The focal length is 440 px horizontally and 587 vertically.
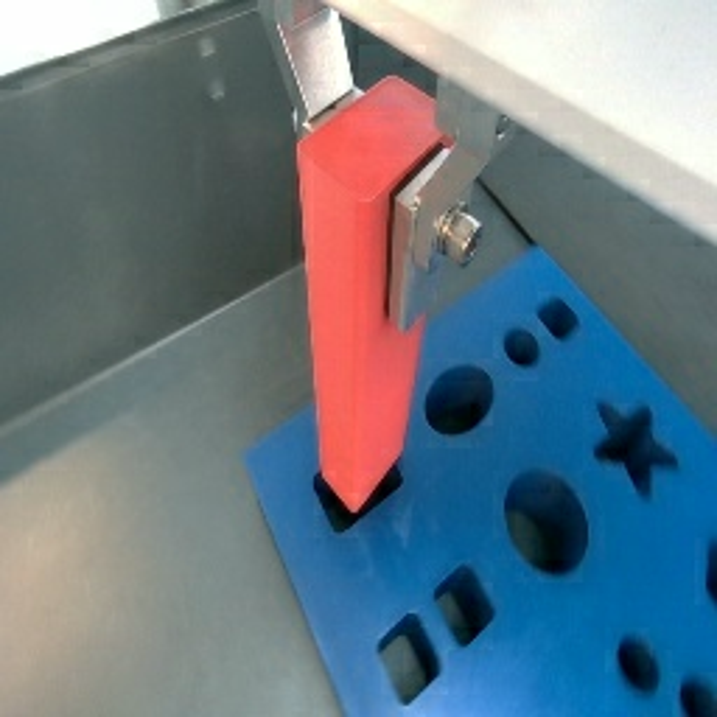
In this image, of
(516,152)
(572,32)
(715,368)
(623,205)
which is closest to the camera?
(572,32)

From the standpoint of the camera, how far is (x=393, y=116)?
11.9 centimetres

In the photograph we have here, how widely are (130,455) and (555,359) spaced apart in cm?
28.0

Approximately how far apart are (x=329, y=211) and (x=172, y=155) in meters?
0.214

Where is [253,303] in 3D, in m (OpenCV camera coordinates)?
(-0.077, -0.033, 0.349)

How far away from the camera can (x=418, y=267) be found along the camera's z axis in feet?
0.388

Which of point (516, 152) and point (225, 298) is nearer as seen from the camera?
point (225, 298)

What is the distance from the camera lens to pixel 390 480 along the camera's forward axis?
9.87 inches

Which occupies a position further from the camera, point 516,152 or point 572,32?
point 516,152

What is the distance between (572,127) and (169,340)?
317 mm

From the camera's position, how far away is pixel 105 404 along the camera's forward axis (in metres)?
0.310

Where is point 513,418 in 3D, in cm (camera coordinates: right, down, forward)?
(9.3, 2.6, 24.9)

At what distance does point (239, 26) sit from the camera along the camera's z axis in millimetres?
270

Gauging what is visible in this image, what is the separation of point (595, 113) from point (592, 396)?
0.729 feet

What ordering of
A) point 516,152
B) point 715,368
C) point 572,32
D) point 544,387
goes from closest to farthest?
1. point 572,32
2. point 544,387
3. point 715,368
4. point 516,152

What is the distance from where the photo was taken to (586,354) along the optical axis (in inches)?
10.56

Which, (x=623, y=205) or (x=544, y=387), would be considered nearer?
(x=544, y=387)

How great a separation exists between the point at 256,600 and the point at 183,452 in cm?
9.1

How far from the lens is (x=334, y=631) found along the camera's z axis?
202 mm

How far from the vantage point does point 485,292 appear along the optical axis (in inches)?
11.37

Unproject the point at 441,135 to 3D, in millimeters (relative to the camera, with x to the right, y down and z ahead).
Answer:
(24, -44, 114)

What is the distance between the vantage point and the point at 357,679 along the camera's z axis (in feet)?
0.636

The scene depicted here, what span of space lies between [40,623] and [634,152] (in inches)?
12.53
